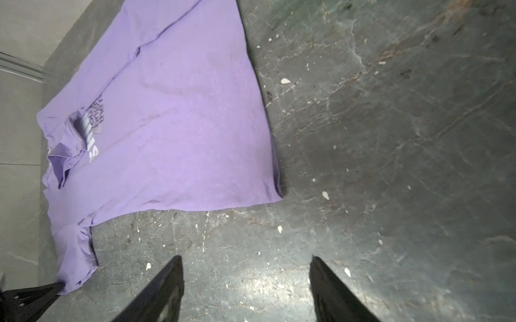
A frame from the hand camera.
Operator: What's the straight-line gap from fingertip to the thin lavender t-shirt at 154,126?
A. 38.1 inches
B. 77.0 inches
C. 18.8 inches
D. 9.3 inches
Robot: D. 9.3 inches
